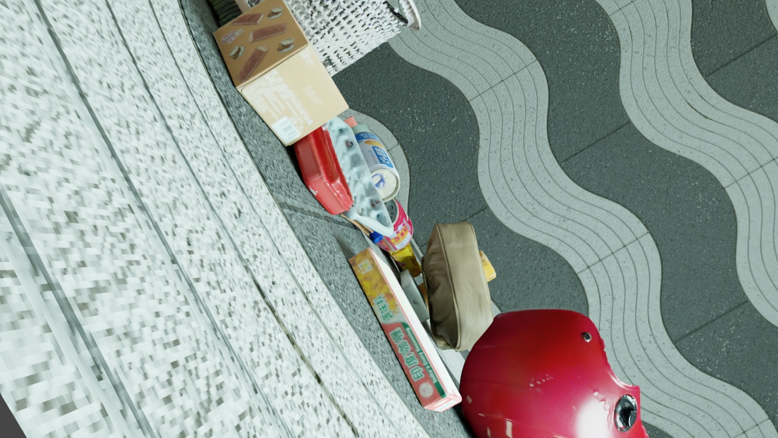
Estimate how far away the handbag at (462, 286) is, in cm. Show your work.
Opposite edges: (448, 223), (465, 350)
Actual span ~ 20.4 cm
Span in pixels = sqrt((465 - 448)**2 + (350 - 223)**2) = 128 px
Focal length ~ 560 px
Distance from the camera = focal length * actual span / span in pixels = 560 * 20.4 / 128 = 89.2 cm
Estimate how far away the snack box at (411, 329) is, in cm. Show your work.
Opposite edges: (363, 250), (446, 410)
Actual span ~ 17.2 cm
Span in pixels = sqrt((446 - 363)**2 + (410 - 250)**2) = 180 px
Distance from the camera = focal length * actual span / span in pixels = 560 * 17.2 / 180 = 53.5 cm
